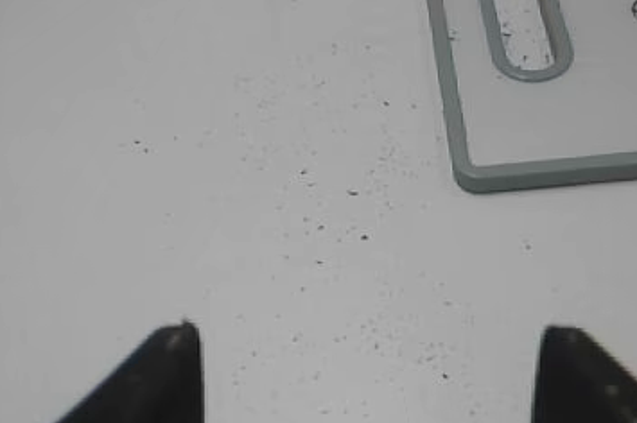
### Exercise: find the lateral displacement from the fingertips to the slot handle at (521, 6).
8.6 cm right to line up with the slot handle at (521, 6).

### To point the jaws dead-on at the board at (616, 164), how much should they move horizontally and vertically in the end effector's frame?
The sideways and vertical offset from the gripper's axis to the board at (616, 164) is 11.5 cm right and 6.8 cm down.

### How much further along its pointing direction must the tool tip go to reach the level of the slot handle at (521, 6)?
36.7 cm.

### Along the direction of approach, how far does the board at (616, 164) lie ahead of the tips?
Around 26.8 cm to go.

